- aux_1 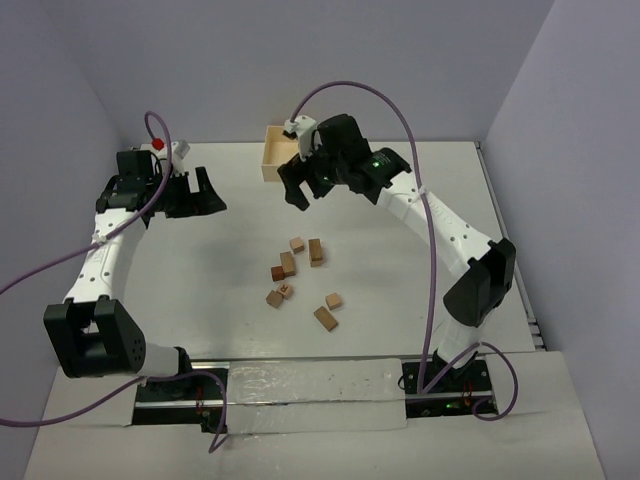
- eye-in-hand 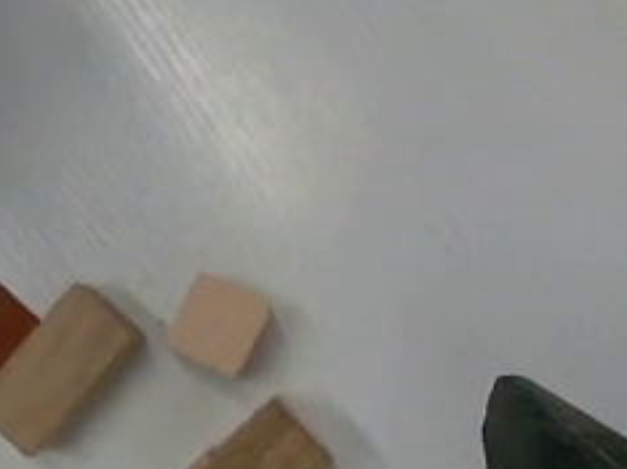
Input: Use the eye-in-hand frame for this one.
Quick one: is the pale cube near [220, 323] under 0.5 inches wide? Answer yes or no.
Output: No
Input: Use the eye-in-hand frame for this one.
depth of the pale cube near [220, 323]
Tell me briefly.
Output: Around 14.8 inches.
